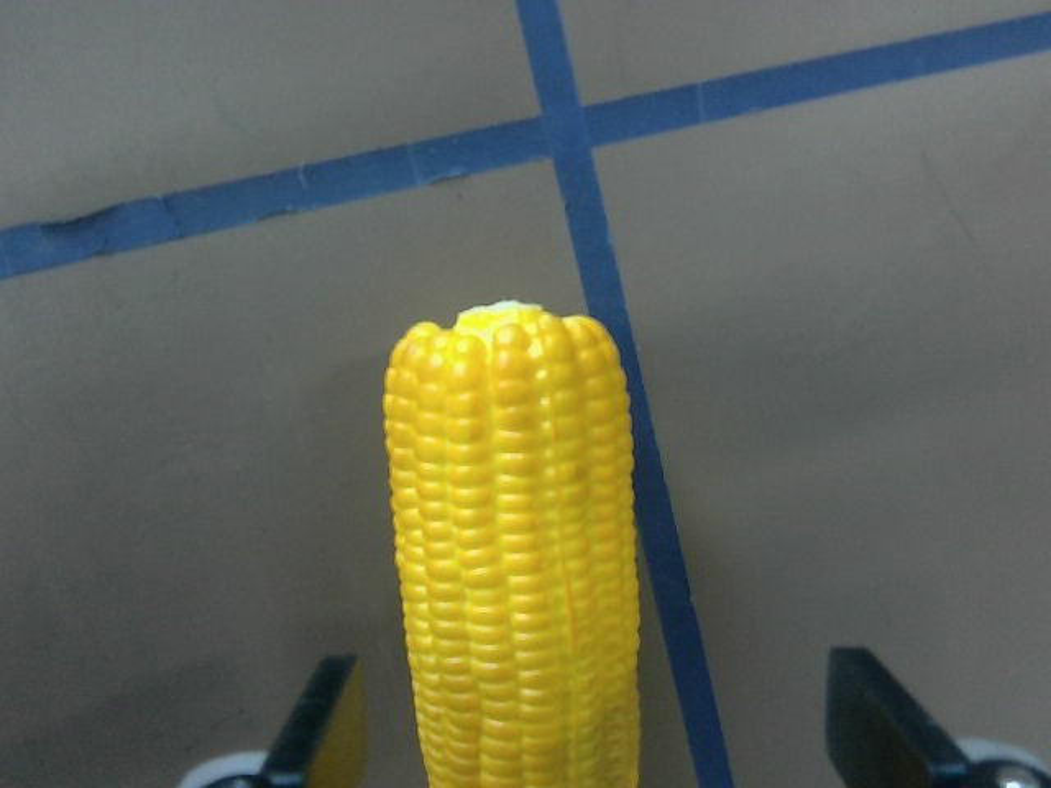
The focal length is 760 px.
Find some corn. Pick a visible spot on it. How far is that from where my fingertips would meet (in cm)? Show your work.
Where the fingertips would meet: at (588, 669), depth ≈ 16.0 cm
Corn: at (504, 406), depth ≈ 14.0 cm
Forward = object depth - fingertip depth = 14.0 - 16.0 = -2.0 cm
Right of the fingertips ≈ -1.7 cm
Down from the fingertips ≈ -5.6 cm
Straight-line distance = sqrt(forward^2 + right^2 + down^2) = sqrt((-2.0)^2 + (-1.7)^2 + (-5.6)^2) = 6.2 cm
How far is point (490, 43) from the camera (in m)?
0.175
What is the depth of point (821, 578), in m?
0.206
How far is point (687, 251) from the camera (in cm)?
18.9
